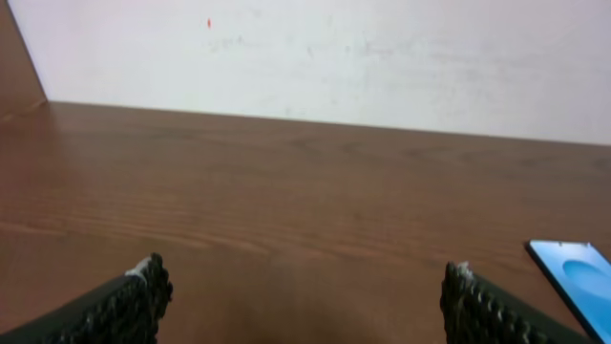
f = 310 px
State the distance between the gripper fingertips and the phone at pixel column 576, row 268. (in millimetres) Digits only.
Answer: 361
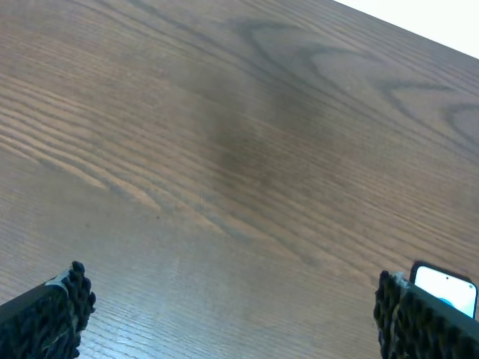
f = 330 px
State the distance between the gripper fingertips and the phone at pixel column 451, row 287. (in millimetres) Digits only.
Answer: 363
